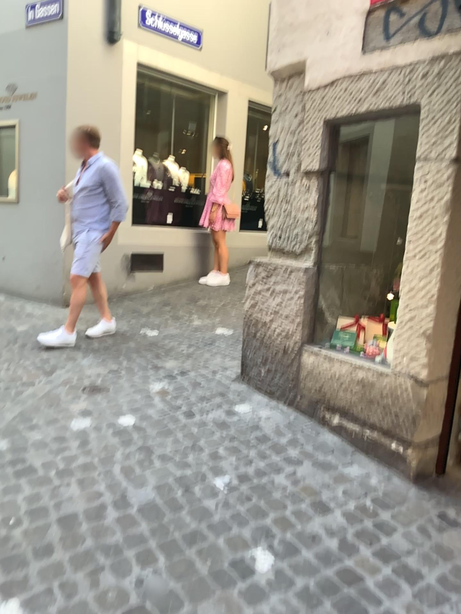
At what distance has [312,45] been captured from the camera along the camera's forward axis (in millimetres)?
2789

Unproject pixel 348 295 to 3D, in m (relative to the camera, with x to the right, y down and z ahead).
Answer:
(0.71, -0.06, 3.11)

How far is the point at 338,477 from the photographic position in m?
2.44

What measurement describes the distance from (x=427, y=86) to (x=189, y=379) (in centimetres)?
222

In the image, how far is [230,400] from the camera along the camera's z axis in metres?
3.16

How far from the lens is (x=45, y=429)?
106 inches

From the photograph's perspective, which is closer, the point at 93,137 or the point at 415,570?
the point at 415,570

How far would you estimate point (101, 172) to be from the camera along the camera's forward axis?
3.98 m

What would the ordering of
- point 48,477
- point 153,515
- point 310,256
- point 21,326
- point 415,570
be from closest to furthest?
point 415,570 → point 153,515 → point 48,477 → point 310,256 → point 21,326

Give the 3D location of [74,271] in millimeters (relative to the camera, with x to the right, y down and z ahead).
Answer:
(-1256, -273, 4082)

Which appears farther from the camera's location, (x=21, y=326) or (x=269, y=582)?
(x=21, y=326)

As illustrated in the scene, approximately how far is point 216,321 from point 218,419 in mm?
2049

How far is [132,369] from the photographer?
142 inches

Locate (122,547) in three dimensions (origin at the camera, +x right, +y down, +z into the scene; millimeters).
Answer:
(-398, 883, 1864)

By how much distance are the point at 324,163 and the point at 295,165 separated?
186mm

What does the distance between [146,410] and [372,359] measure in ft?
4.38

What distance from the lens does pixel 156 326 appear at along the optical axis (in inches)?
185

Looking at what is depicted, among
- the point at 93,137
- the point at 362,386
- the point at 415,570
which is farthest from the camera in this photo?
the point at 93,137

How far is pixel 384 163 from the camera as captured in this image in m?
2.84

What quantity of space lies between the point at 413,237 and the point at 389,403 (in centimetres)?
81

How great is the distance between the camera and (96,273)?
13.9 feet

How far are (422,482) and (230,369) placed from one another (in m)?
1.56

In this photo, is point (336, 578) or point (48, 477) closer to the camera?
point (336, 578)
